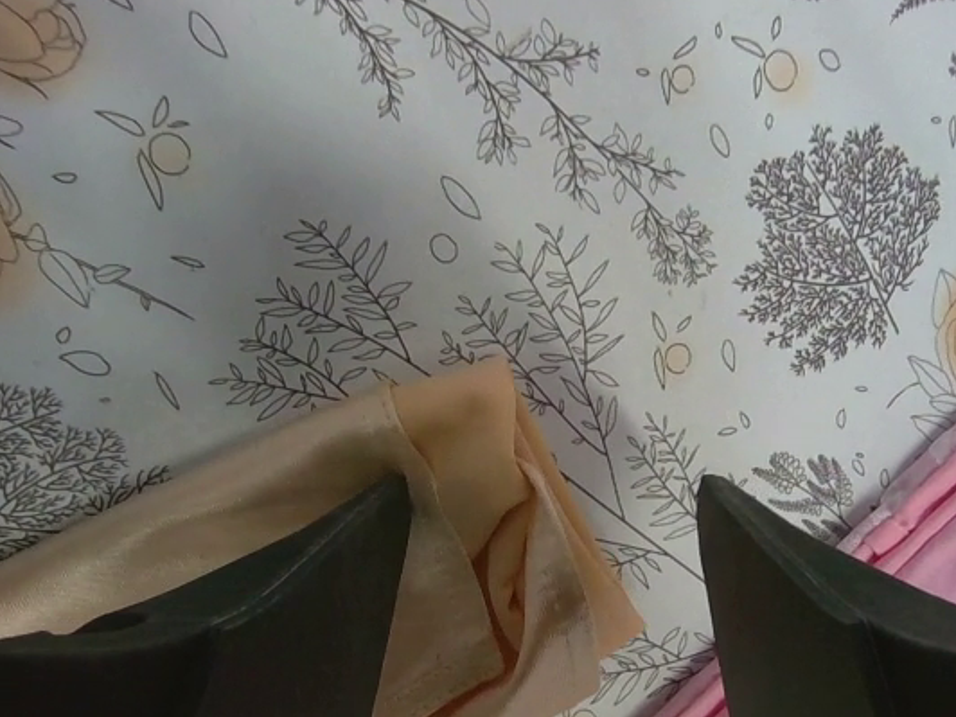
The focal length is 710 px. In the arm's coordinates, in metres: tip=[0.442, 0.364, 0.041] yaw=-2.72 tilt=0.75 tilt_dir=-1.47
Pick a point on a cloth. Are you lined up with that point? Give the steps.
Cloth: at (511, 610)
Spot straight below the gripper: (551, 492)
Gap right in the picture ≈ -0.010 m
Gap up in the picture ≈ -0.024 m
Picture right, in the arm's axes = (cos(yaw), sin(yaw)) = (cos(-2.72), sin(-2.72)) = (-0.912, -0.409)
Picture up, in the arm's axes = (-sin(yaw), cos(yaw)) = (0.409, -0.912)
Move = gap right · picture right + gap up · picture up = -0.010 · (-0.912, -0.409) + (-0.024) · (0.409, -0.912) = (-0.001, 0.026) m
Target = tip + move = (0.442, 0.364) + (-0.001, 0.026) = (0.441, 0.390) m
Length of the move = √((-0.001)² + 0.026²) = 0.026 m
Lined up (within 0.02 m)? 0.026 ≥ 0.02, so no
